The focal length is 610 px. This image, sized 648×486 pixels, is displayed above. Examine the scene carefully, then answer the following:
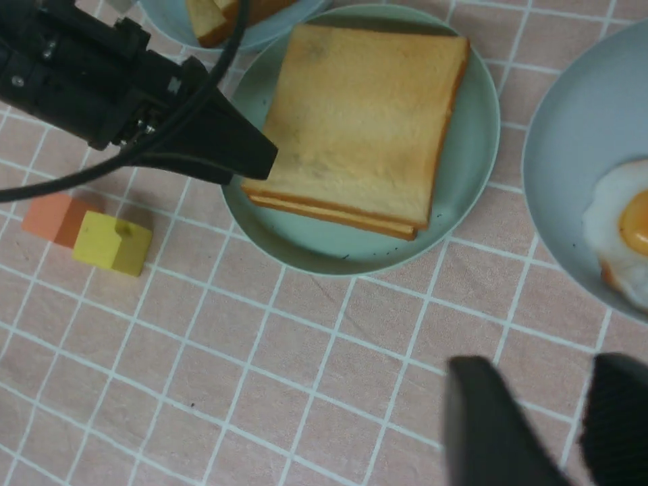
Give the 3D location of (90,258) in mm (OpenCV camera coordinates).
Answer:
(-159, 10, 412)

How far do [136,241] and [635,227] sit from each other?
313mm

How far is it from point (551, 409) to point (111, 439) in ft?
0.924

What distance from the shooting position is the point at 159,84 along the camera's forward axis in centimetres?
28.6

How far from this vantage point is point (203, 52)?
470 millimetres

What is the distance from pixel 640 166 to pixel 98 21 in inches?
11.64

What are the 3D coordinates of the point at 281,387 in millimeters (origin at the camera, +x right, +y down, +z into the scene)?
(-27, 92, 389)

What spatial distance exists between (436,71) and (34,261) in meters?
0.329

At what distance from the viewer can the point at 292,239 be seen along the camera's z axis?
41.0cm

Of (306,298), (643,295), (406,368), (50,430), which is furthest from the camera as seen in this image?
(50,430)

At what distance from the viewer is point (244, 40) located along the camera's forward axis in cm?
45.6

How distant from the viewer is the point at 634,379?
9.8 centimetres

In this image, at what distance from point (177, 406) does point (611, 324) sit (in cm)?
27.0

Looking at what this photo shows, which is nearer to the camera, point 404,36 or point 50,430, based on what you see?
point 404,36

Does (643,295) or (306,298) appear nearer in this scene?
(643,295)

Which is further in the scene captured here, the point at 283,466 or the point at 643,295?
the point at 283,466

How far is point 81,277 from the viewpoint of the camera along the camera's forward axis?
0.452 meters

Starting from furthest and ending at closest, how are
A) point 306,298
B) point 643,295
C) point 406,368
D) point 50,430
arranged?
point 50,430, point 306,298, point 406,368, point 643,295

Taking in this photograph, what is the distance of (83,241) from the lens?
417mm

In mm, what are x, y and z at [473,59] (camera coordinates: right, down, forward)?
(93, -114, 390)

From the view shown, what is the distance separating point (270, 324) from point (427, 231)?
0.118 metres

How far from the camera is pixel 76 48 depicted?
0.265m

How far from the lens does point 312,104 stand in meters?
0.377
